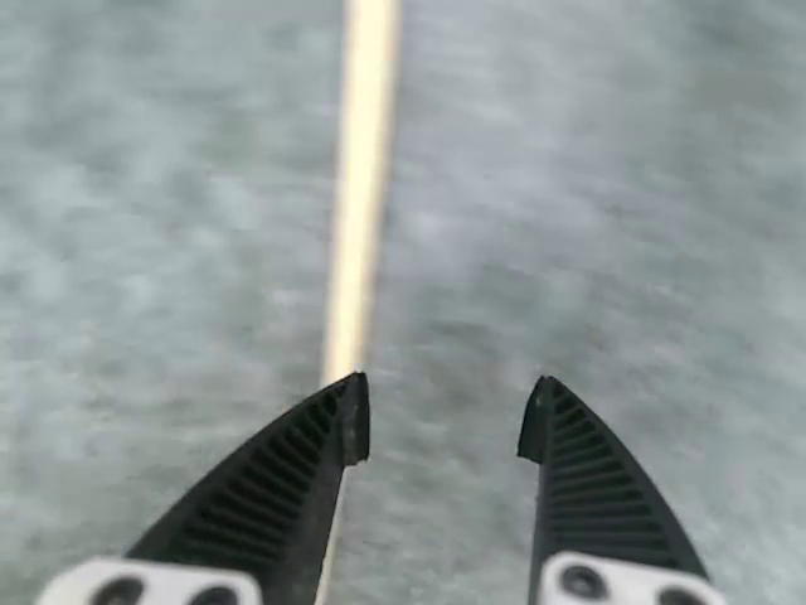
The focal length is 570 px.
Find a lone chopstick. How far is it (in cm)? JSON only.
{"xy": [359, 189], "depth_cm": 13.4}
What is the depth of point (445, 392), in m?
0.153
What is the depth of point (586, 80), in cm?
12.6
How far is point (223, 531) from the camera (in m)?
0.086
